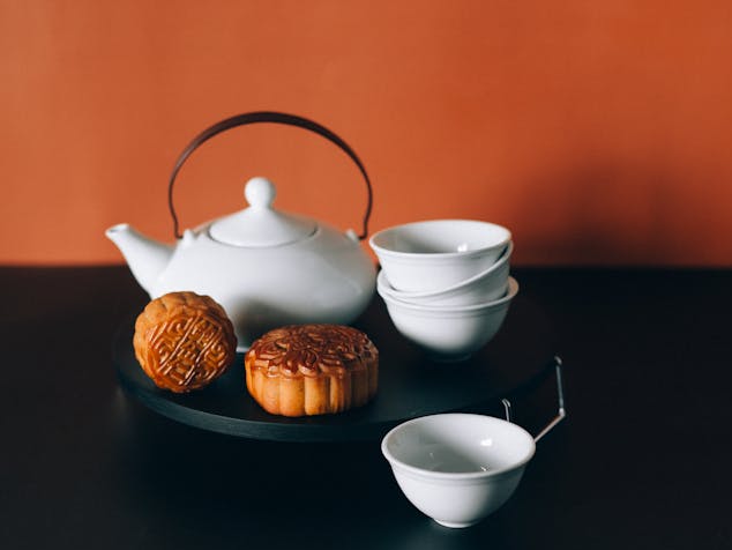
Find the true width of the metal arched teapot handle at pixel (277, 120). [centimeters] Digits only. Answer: 12.3
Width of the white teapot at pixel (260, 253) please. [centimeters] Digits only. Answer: 18.5
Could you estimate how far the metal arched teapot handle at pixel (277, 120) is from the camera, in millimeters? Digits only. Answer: 1082
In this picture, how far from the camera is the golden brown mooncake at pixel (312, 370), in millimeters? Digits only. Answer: 938
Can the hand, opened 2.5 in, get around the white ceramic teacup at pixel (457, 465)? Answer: no
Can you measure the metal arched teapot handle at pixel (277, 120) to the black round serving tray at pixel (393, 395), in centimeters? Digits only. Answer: 22.9
